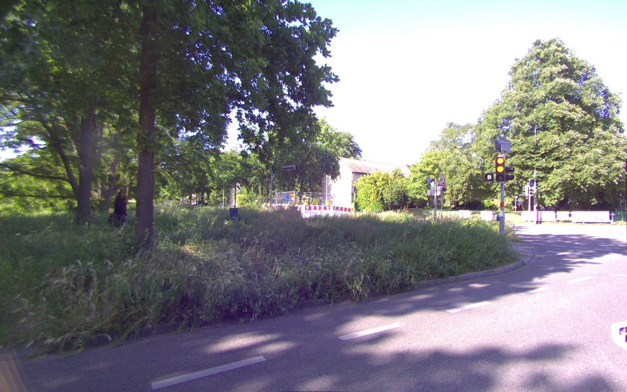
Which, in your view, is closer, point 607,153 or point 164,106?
point 164,106

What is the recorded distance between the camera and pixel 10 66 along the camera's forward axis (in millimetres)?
3191

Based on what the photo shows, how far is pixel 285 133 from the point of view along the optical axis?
273 inches

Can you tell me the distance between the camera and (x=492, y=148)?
35.5 ft

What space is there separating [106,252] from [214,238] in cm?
277

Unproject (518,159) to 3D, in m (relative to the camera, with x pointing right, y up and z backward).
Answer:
(18.31, 3.33, -29.03)

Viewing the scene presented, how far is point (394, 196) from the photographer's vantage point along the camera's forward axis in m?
45.8

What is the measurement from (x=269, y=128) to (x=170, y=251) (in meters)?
3.35

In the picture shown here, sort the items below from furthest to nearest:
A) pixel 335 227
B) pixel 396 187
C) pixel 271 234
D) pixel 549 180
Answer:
pixel 396 187
pixel 549 180
pixel 335 227
pixel 271 234

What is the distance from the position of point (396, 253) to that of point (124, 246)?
4.96m

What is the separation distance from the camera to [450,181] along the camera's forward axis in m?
33.8

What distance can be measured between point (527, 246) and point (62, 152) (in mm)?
23939

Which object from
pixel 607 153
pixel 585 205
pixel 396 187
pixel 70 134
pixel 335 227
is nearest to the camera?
pixel 335 227

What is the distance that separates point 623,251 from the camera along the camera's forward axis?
10233 millimetres

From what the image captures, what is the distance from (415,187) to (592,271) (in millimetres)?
42539

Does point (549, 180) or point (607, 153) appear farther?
point (549, 180)

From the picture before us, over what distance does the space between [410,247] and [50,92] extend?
866 centimetres

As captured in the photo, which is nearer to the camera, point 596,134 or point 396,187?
point 596,134

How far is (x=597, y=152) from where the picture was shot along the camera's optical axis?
2425 centimetres

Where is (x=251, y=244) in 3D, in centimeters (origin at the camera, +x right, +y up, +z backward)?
(-134, -92, -670)

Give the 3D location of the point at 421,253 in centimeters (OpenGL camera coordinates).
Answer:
(212, -106, -647)

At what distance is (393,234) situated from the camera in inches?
322

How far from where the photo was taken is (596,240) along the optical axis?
45.0 ft
